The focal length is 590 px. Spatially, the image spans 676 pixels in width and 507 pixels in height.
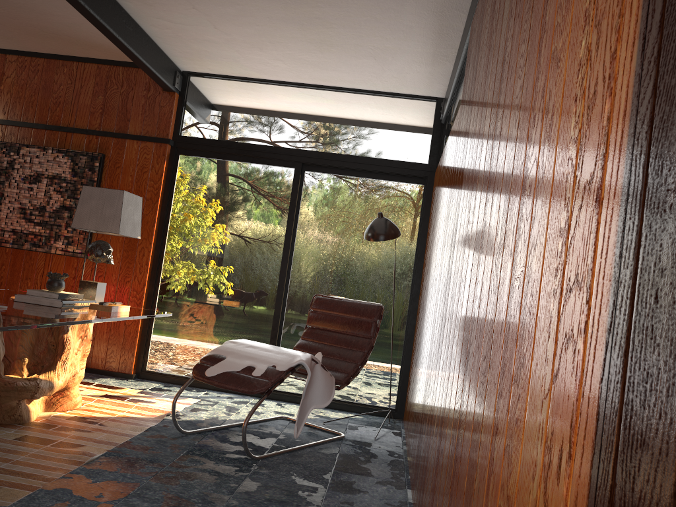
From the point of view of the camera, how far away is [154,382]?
15.4 ft

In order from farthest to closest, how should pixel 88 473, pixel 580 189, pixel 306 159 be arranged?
pixel 306 159 > pixel 88 473 > pixel 580 189

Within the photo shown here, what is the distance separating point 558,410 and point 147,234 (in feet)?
14.6

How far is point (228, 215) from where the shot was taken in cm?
481

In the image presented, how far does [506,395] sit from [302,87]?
13.6 ft

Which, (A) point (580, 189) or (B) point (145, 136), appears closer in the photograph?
(A) point (580, 189)

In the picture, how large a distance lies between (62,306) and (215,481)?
1297 millimetres

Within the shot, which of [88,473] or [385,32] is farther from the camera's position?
[385,32]

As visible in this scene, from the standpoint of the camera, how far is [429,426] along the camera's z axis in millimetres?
2413

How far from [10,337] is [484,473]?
3059 mm

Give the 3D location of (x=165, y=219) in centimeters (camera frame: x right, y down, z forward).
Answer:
(-143, -28, 484)

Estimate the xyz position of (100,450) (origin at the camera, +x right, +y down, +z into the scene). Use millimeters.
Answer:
(-1165, 964, 2865)

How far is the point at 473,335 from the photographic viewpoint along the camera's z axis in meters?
1.56

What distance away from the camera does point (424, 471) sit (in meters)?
2.36

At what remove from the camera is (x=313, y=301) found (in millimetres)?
4283

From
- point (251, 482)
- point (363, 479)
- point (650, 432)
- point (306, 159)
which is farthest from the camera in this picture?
point (306, 159)

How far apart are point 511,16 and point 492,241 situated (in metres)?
0.65

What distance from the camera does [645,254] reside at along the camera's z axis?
0.55 m

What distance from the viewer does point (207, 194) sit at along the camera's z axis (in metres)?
4.84

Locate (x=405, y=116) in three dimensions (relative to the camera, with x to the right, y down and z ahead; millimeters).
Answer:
(542, -1109, 4740)

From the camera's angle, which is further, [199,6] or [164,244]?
[164,244]

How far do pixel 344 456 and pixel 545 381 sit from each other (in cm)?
272

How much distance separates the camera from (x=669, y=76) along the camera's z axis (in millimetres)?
551
